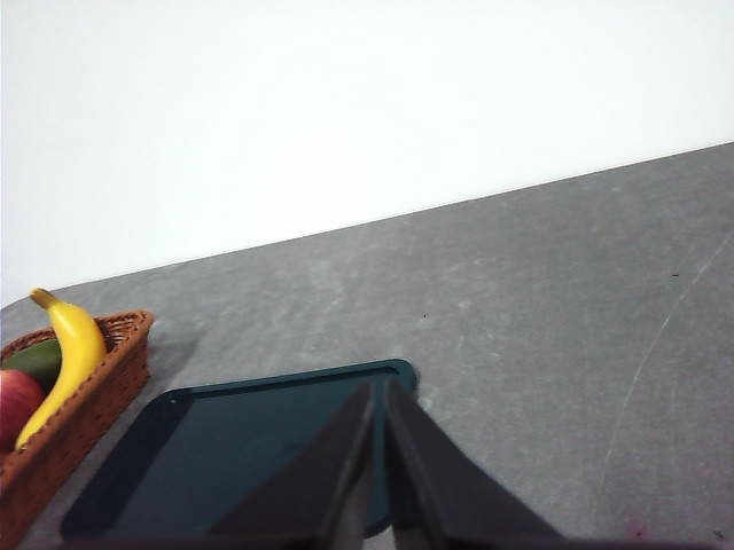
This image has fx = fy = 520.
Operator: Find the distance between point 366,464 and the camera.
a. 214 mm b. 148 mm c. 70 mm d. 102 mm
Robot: d. 102 mm
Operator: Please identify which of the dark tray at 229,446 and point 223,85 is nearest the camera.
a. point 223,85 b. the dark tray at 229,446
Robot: b. the dark tray at 229,446
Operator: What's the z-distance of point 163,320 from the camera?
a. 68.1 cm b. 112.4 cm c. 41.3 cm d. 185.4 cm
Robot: a. 68.1 cm
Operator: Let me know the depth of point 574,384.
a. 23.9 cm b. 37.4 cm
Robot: b. 37.4 cm
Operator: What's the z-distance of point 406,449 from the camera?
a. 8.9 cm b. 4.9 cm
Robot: a. 8.9 cm
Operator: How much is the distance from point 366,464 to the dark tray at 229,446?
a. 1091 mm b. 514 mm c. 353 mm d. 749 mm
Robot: c. 353 mm
